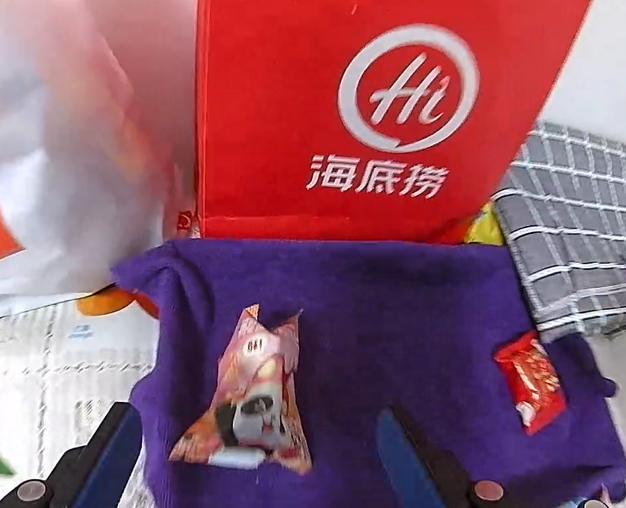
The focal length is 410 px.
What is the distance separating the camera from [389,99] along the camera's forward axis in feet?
0.70

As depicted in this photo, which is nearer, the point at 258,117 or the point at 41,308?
the point at 258,117

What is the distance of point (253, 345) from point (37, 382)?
0.15 metres

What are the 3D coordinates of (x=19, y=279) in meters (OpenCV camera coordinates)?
(-0.170, 0.010, 0.191)

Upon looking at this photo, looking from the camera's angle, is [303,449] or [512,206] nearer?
[303,449]

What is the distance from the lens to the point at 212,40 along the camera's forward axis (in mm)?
166

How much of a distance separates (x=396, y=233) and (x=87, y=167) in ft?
0.72

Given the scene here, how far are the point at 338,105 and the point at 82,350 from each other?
21.6 cm

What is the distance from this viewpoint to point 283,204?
26.4cm

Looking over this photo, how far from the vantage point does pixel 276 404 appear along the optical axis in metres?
0.18

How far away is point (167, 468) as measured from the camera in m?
0.17

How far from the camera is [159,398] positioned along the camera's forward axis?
0.619 ft

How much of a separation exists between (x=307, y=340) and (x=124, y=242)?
0.14 m

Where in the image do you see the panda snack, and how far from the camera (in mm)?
(250, 407), 177 mm

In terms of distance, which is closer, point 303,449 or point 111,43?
point 303,449

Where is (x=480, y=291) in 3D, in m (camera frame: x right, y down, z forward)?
(0.144, 0.028, 0.325)

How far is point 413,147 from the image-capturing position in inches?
9.62

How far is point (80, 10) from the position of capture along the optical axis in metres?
0.16
